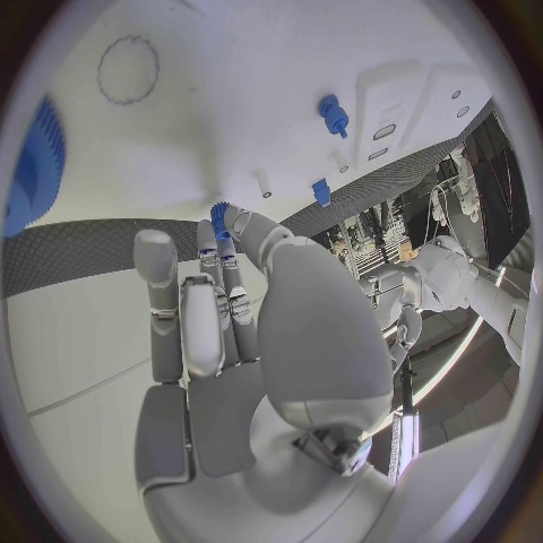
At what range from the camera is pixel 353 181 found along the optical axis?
8.17 inches

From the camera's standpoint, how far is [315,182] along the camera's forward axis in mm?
174

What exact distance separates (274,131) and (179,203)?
85 millimetres

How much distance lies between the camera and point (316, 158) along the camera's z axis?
0.13m

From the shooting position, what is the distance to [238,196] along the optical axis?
14.0cm

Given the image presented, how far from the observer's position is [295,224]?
13.22 inches

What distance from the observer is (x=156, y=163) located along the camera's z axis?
0.213 feet

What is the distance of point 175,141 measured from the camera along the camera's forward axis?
61 mm

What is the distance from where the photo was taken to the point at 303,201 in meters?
0.22

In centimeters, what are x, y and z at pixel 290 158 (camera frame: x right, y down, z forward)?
(2.0, -7.7, 11.5)

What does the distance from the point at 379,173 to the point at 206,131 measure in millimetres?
283

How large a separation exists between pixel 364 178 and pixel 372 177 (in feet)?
0.08

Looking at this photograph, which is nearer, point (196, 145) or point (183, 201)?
point (196, 145)

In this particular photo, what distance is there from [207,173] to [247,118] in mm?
43

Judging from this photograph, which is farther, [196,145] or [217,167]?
[217,167]

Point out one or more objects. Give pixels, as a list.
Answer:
- blue gear (40, 158)

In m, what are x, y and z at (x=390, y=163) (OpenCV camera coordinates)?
(0.202, -0.142, 0.175)

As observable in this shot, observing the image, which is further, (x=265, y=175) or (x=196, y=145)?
(x=265, y=175)
